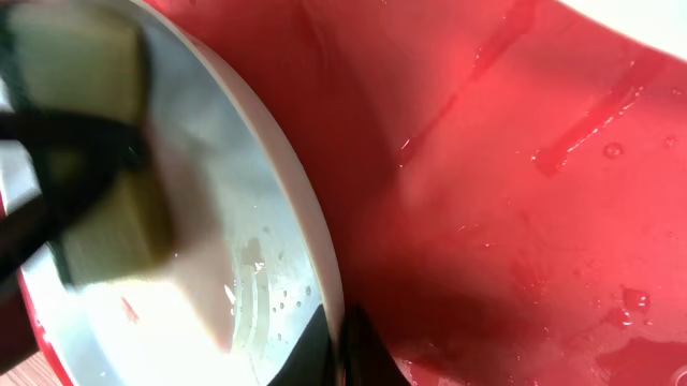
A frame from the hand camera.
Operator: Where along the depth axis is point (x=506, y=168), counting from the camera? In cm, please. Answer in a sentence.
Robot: The range from the camera to point (x=506, y=168) is 6.8 cm.
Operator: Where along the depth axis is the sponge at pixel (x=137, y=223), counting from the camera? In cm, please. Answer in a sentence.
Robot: The range from the camera to the sponge at pixel (x=137, y=223) is 11.4 cm.
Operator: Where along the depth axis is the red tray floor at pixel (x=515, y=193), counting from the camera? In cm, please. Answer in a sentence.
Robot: The range from the camera to the red tray floor at pixel (x=515, y=193) is 6.8 cm.
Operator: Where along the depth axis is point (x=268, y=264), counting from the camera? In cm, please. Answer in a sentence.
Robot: The range from the camera to point (x=268, y=264) is 10.3 cm.
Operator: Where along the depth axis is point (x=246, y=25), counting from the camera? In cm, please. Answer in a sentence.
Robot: The range from the camera to point (x=246, y=25) is 9.4 cm.
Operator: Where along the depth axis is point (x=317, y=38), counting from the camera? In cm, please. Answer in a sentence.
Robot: The range from the camera to point (x=317, y=38) is 8.4 cm.
